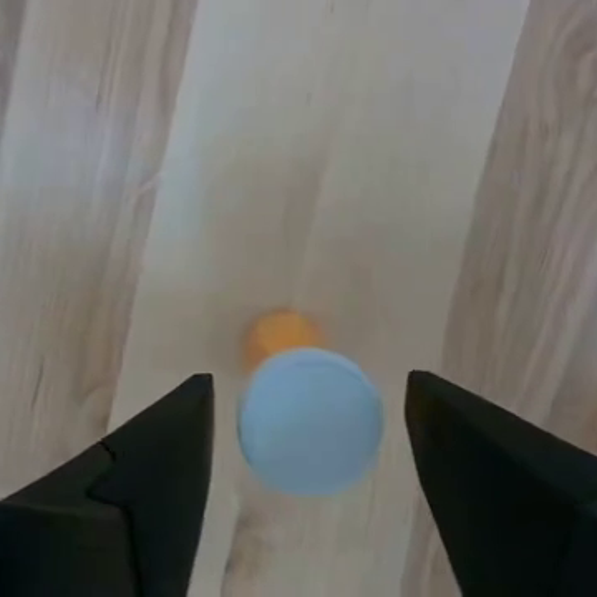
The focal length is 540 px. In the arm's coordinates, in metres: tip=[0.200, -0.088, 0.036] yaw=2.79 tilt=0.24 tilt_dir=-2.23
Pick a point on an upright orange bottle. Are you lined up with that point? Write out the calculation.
Upright orange bottle: pixel (307, 413)
Spot straight below the gripper: (310, 397)
Error right in the picture ≈ -0.004 m
Error up in the picture ≈ 0.002 m
Picture right, in the arm's axes = (cos(yaw), sin(yaw)) = (cos(2.79), sin(2.79)) = (-0.939, 0.344)
Picture up, in the arm's axes = (-sin(yaw), cos(yaw)) = (-0.344, -0.939)
Move = error right * picture right + error up * picture up = -0.004 * (-0.939, 0.344) + 0.002 * (-0.344, -0.939) = (0.003, -0.003) m
New position = tip + move = (0.200, -0.088) + (0.003, -0.003) = (0.203, -0.091) m
Distance to move = sqrt(0.003^2 + (-0.003)^2) = 0.004 m
Lined up (within 0.02 m)? 0.004 < 0.02, so yes
